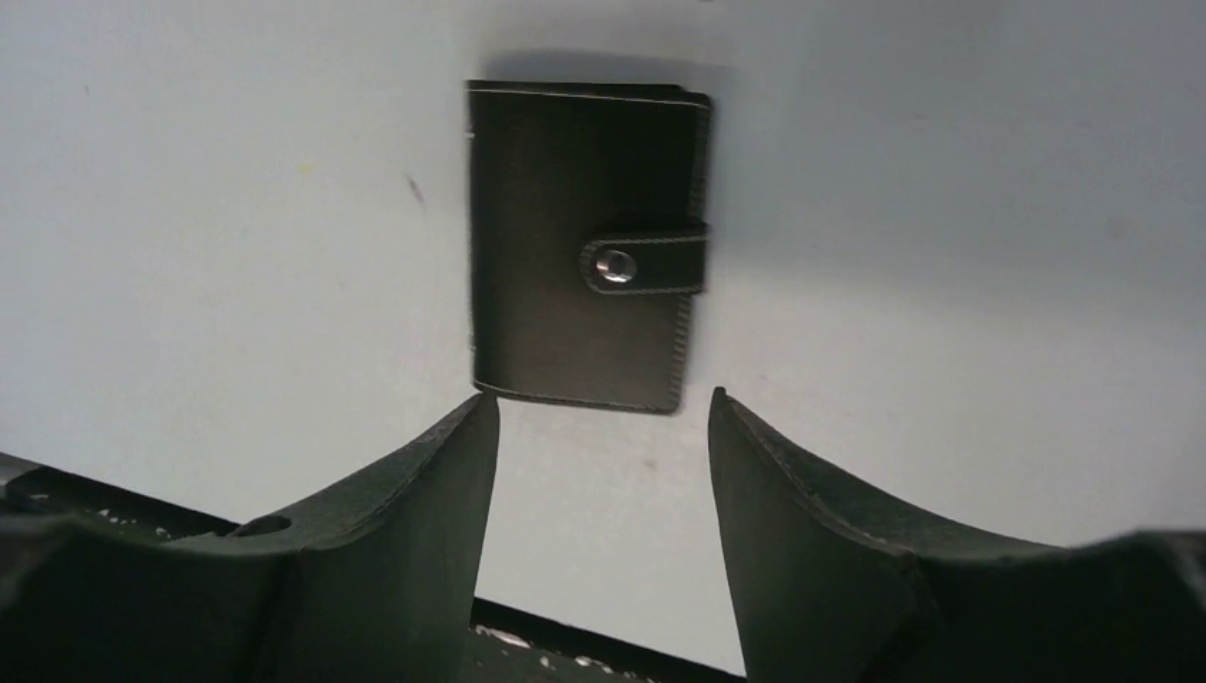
| viewer distance to the card holder | 18.8 cm. |
| width of the card holder | 7.7 cm. |
